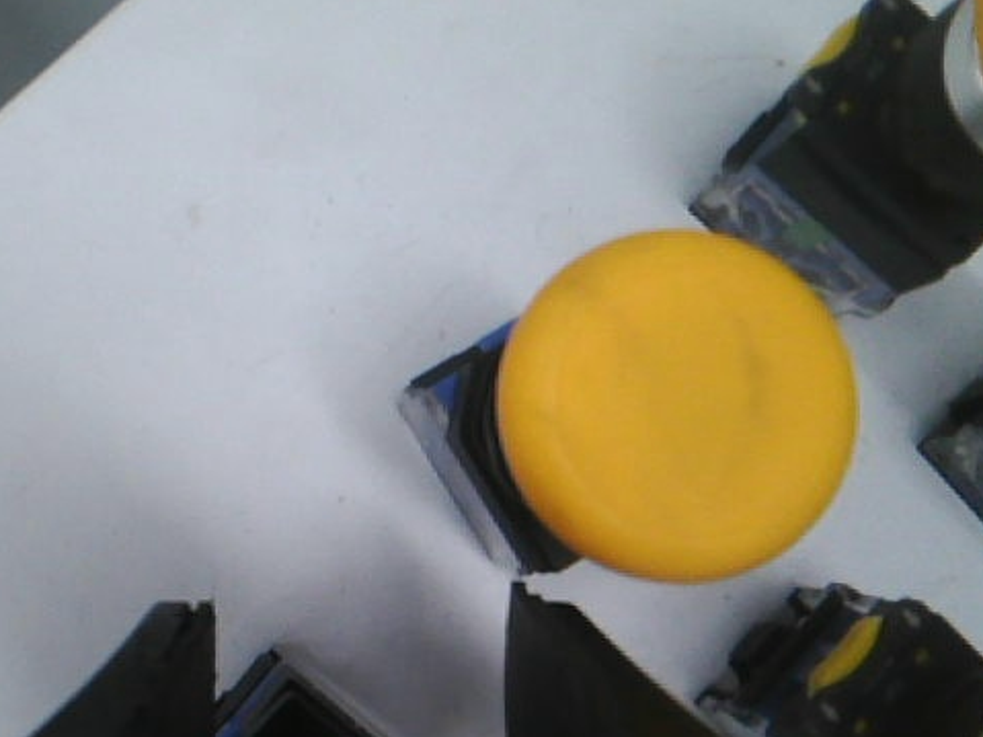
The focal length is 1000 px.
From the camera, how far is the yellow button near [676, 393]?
0.105 m
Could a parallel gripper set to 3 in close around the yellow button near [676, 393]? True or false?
True
